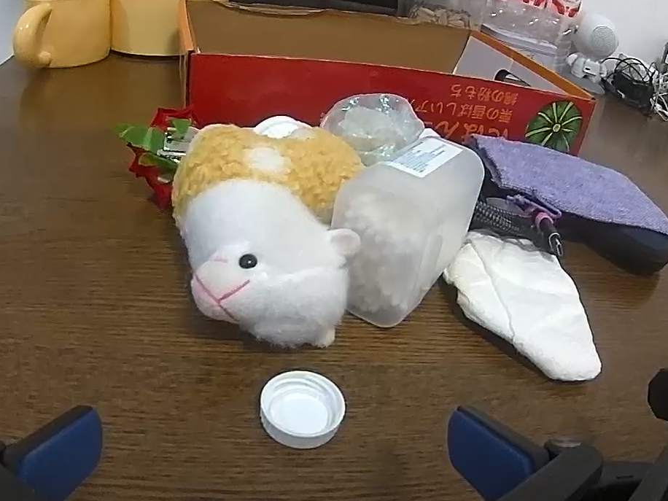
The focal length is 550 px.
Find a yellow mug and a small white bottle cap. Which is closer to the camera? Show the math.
Yellow mug: at (65, 27), depth: about 48.1 cm
Small white bottle cap: at (303, 410), depth: about 18.9 cm
Depths: 18.9 < 48.1
Closer to the camera: small white bottle cap
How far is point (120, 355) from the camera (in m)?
0.21
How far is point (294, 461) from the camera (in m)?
0.18
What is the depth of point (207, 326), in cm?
22.9
